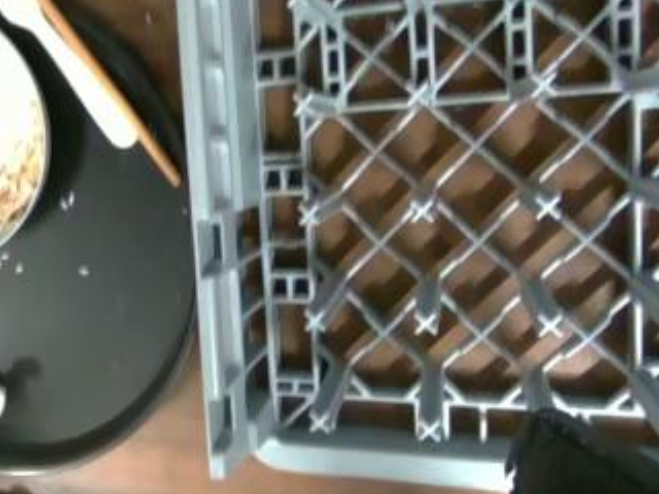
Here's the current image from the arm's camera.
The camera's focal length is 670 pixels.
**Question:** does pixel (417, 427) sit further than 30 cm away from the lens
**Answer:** yes

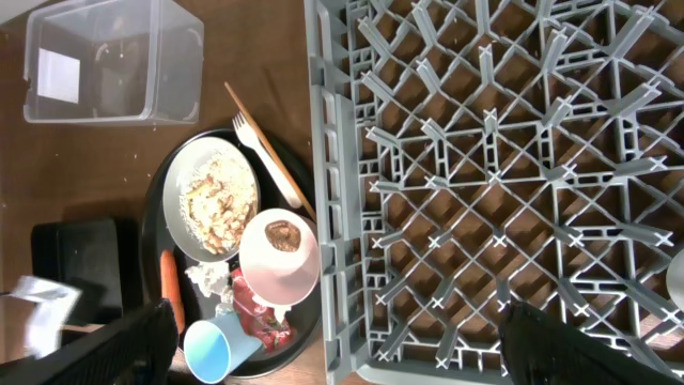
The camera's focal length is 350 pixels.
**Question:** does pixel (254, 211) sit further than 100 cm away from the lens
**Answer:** no

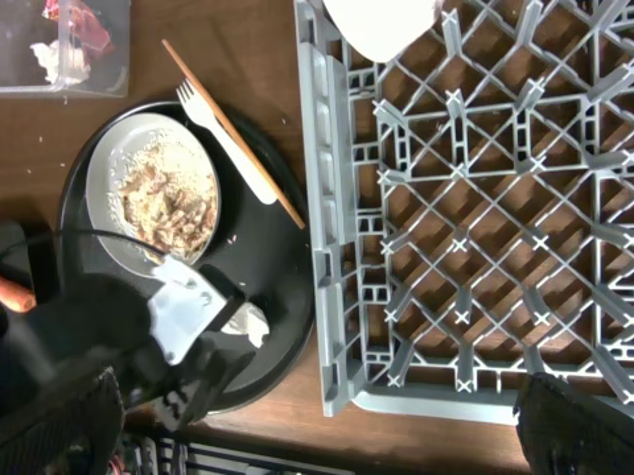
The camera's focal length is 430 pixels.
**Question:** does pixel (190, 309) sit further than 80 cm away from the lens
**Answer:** no

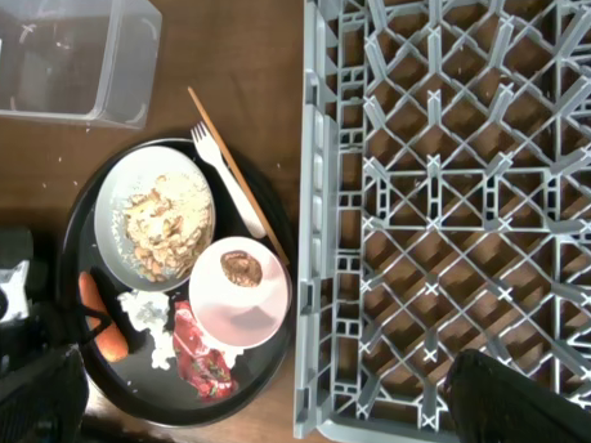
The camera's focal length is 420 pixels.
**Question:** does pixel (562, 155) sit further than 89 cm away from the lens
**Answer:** no

